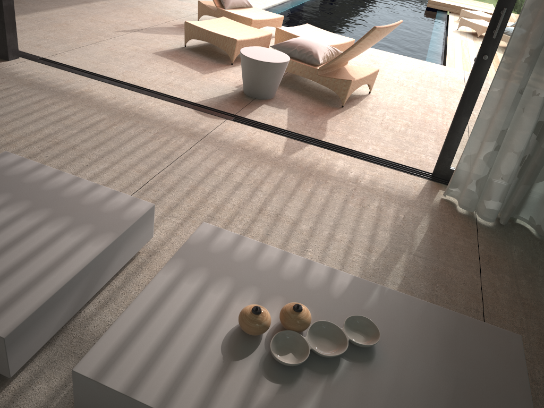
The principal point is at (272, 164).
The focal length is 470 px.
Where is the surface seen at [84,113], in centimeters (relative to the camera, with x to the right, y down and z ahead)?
(-142, -39, 356)

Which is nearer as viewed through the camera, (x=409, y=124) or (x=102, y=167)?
(x=102, y=167)

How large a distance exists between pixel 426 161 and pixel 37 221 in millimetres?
2933

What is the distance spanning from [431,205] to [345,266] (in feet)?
3.38

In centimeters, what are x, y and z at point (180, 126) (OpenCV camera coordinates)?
(-70, -29, 363)

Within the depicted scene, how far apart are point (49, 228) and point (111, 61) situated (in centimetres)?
308

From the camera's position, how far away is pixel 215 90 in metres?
4.49

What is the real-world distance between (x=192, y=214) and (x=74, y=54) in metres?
2.89

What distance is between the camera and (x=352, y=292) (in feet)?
6.44

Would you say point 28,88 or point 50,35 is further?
point 50,35

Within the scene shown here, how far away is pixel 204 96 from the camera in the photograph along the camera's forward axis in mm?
4298

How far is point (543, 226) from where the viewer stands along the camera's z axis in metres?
3.04

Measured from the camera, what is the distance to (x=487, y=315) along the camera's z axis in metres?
2.34

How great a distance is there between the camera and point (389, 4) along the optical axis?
13433 mm

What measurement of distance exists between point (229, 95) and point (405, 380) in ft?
10.6

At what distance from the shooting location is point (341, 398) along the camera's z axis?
152 cm

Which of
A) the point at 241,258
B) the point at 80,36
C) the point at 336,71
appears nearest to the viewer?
the point at 241,258

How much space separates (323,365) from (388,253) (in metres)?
1.16

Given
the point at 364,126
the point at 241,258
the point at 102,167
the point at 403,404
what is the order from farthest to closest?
the point at 364,126, the point at 102,167, the point at 241,258, the point at 403,404

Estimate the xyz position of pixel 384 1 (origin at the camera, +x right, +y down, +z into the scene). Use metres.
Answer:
(3.29, -4.76, 13.74)

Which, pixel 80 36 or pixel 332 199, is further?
pixel 80 36

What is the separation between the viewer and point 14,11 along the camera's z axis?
4.12 metres

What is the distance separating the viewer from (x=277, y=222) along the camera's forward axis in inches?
108
